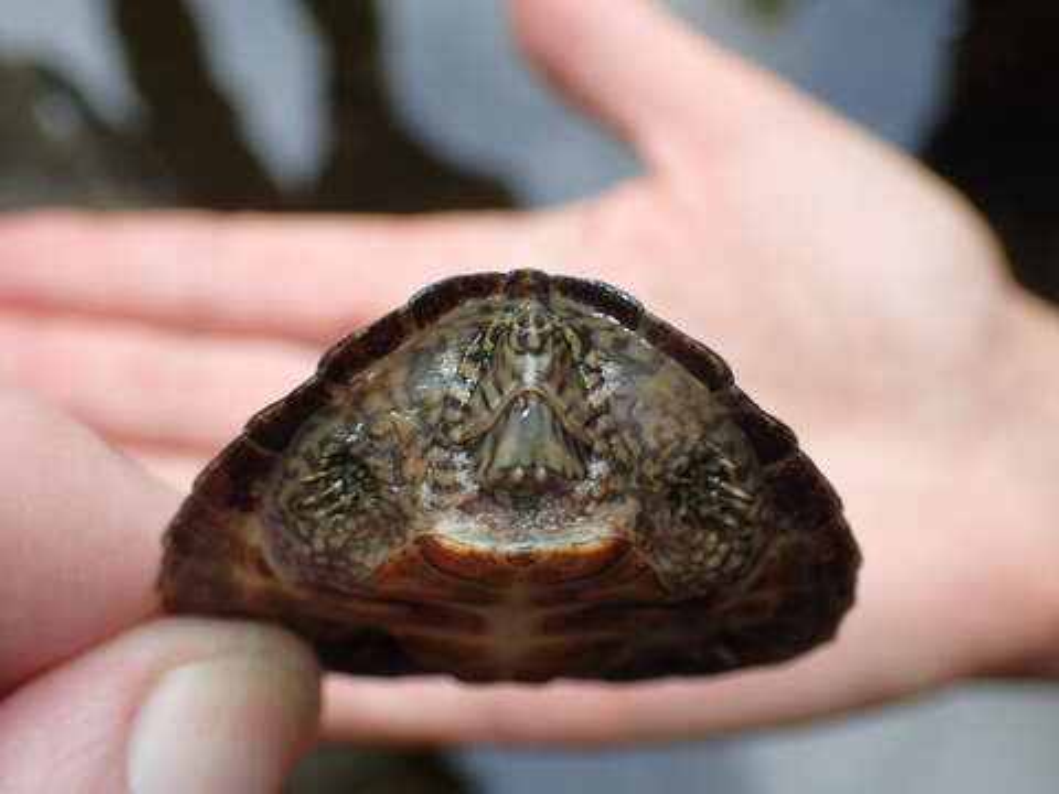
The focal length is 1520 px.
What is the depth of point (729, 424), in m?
0.13
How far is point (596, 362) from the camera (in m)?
0.12
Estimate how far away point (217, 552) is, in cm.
13.4
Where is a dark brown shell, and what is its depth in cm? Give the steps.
Position in the image: (517, 497)
Edges: (199, 490), (841, 517)
Span in pixels = √((841 - 199)² + (517 - 490)²) = 643 px
Actual span ≈ 5.3 cm
Distance = focal length · actual span / span in pixels = 1520 · 5.3 / 643 = 12.5 cm
